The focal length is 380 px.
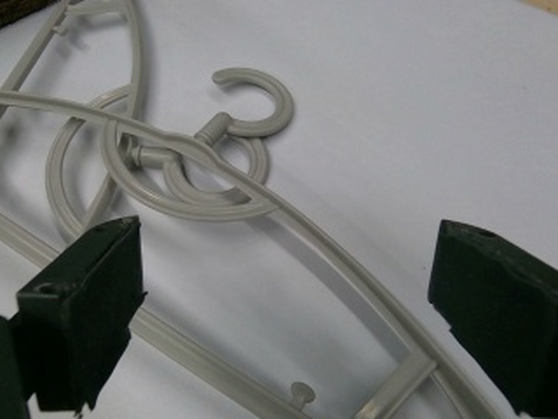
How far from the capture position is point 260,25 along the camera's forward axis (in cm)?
31.2

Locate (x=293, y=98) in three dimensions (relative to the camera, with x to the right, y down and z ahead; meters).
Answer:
(0.010, -0.078, 0.269)

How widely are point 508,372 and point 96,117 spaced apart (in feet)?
0.789

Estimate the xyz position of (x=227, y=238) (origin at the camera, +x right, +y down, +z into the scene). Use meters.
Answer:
(-0.029, 0.016, 0.213)

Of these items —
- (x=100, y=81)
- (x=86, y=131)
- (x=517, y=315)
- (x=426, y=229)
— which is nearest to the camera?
(x=517, y=315)

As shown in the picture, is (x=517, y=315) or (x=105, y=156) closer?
(x=517, y=315)

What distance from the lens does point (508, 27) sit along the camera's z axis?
0.305 metres

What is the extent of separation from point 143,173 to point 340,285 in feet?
0.450

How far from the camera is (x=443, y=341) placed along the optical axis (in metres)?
0.186

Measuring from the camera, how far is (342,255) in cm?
20.2

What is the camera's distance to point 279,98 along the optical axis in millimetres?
263

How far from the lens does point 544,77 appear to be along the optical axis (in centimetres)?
27.6

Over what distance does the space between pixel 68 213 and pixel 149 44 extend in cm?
16.7

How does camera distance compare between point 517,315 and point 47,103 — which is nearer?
point 517,315

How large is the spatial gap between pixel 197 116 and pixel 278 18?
12.4 centimetres

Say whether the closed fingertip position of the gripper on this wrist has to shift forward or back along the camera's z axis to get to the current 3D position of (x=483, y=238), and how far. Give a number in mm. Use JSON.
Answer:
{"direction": "back", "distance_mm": 27}

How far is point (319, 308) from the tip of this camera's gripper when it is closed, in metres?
0.095

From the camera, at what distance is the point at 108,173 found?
0.730 feet

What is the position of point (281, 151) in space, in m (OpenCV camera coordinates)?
(0.001, -0.038, 0.245)

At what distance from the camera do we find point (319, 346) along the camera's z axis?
0.185 m

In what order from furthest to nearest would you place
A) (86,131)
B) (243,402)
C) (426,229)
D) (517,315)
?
(86,131)
(426,229)
(243,402)
(517,315)

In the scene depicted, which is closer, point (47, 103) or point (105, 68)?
point (47, 103)

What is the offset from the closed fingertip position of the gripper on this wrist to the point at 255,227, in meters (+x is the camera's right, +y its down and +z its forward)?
(-0.014, 0.004, 0.104)

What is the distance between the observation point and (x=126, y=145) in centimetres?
23.1

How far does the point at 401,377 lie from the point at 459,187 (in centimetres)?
11.7

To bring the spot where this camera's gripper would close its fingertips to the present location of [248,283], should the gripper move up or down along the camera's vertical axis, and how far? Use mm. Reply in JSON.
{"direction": "down", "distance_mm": 33}

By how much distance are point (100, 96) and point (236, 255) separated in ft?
0.499
